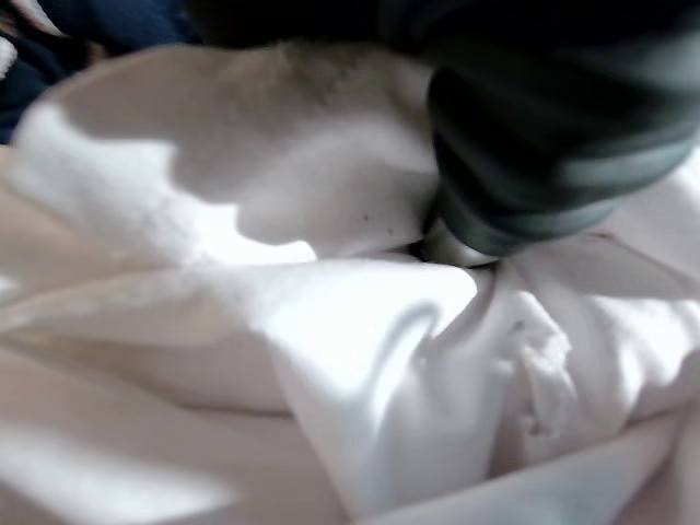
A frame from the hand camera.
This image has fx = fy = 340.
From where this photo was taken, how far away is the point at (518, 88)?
0.061 m
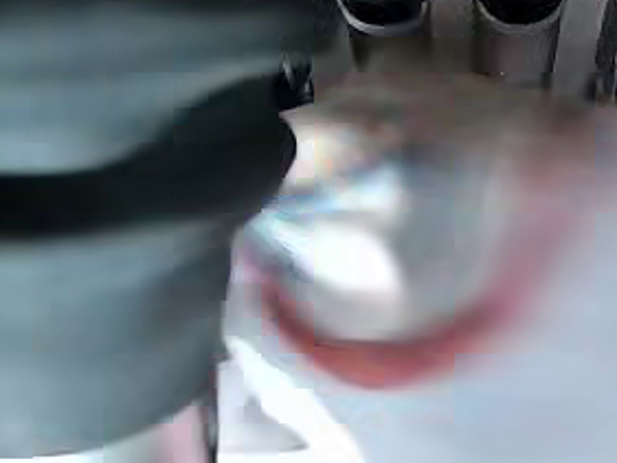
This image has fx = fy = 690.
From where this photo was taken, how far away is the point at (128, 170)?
0.068 m
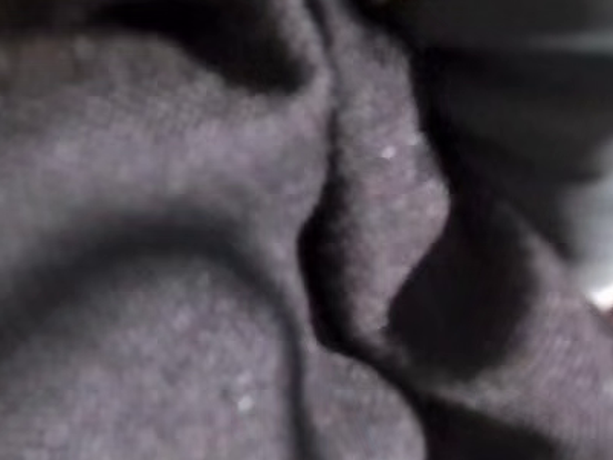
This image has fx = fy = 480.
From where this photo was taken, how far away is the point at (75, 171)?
0.051 m
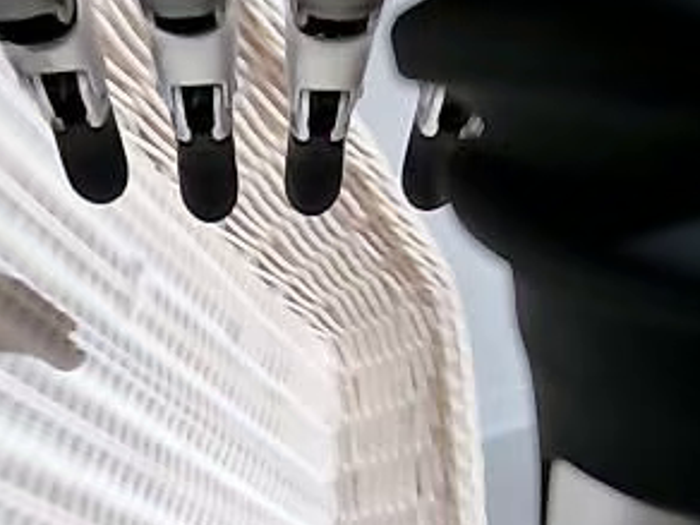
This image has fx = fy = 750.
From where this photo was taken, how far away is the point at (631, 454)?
0.066 m
